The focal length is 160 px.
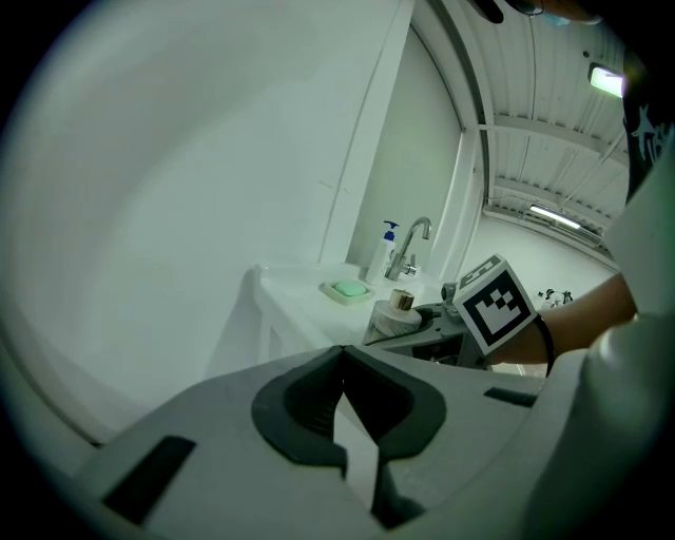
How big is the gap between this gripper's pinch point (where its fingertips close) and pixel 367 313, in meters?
0.25

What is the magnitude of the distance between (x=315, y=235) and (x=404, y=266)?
408 mm

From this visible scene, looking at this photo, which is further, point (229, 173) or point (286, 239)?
point (286, 239)

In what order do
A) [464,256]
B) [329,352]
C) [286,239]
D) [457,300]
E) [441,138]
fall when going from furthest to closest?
[464,256] > [441,138] > [286,239] > [457,300] > [329,352]

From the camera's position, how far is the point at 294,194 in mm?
307

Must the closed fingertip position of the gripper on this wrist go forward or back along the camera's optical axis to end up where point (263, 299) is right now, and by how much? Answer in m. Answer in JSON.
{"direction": "forward", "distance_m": 0.163}

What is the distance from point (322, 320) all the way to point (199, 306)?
248 millimetres

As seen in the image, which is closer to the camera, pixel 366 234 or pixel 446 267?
pixel 366 234

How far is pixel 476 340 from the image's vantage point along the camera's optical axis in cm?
11.5

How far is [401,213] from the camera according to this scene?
882mm

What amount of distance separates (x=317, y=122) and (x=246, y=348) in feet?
1.85

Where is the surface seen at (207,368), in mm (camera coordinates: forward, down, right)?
(295, 251, -333)

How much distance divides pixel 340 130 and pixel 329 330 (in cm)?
43.6

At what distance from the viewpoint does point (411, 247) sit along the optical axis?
46.32 inches

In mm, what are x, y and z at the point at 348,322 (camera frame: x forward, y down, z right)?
(299, 102, 19)

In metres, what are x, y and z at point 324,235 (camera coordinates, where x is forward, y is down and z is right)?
(0.396, -0.086, -0.037)

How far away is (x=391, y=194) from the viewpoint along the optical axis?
0.75m

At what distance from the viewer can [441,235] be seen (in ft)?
5.40

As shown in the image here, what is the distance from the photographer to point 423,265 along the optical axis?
162.5 cm

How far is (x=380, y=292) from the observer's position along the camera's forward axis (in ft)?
1.56

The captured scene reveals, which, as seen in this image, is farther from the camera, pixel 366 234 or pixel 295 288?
pixel 366 234

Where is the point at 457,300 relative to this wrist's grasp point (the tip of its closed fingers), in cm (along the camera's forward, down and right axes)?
(1.4, -2.6, 9.9)

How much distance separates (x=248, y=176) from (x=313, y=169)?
0.455ft

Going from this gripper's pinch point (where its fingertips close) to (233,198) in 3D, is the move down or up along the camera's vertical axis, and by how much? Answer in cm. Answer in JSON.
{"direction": "up", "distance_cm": 17.8}

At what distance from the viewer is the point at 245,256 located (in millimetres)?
288

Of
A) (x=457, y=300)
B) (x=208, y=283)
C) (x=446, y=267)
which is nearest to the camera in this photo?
(x=457, y=300)

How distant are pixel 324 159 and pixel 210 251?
11.86 inches
